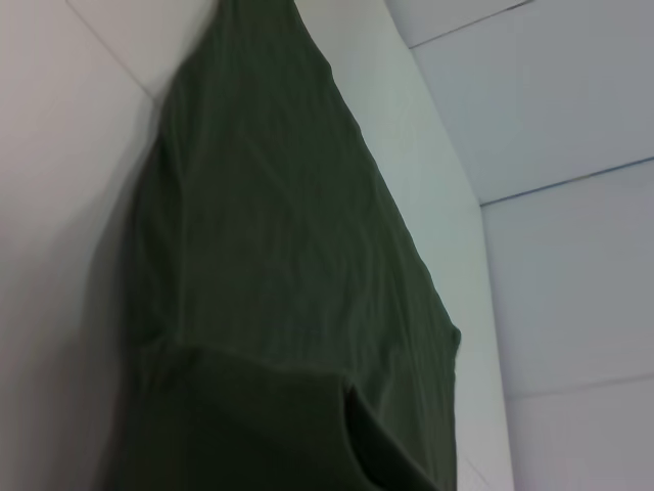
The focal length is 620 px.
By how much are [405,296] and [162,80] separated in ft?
1.15

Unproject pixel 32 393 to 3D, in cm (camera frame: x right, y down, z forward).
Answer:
(-10.1, 5.1, 22.1)

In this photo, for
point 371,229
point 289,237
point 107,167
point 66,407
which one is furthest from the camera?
point 371,229

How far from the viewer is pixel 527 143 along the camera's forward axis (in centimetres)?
108.3

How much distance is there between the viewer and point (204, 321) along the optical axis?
1.040 ft

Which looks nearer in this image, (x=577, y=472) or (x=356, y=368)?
(x=356, y=368)

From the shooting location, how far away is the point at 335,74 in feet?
2.02

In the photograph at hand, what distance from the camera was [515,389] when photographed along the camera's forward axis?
39.64 inches

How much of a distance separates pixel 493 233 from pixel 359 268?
70.2cm

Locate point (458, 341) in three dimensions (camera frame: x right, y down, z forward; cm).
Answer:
(16.9, 11.2, 76.1)

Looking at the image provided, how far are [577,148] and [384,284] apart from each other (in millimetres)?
664

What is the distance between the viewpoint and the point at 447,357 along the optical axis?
71.3 cm

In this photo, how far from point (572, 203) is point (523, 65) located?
0.29 metres

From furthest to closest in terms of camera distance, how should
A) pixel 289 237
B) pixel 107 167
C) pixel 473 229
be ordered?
1. pixel 473 229
2. pixel 289 237
3. pixel 107 167

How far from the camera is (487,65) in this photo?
971 mm

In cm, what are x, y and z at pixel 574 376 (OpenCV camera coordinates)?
(39.4, 19.8, 97.2)

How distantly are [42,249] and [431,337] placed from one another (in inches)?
19.67

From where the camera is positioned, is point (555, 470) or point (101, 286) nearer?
point (101, 286)

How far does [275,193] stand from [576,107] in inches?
30.04

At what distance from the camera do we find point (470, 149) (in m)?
1.11

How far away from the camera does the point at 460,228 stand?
0.99m

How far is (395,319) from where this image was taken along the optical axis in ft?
1.90

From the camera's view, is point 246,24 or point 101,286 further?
point 246,24
